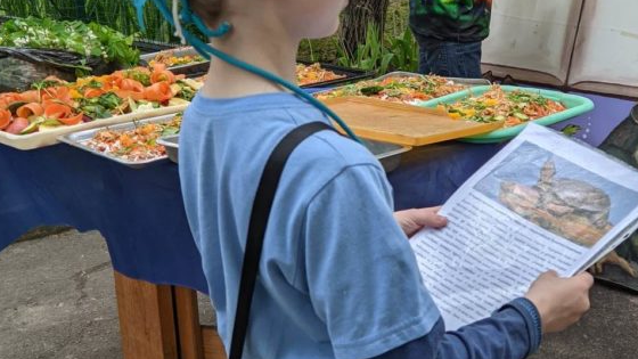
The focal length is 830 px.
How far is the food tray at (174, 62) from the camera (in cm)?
334.8
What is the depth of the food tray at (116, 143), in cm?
221.9
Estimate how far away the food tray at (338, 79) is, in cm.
298.9
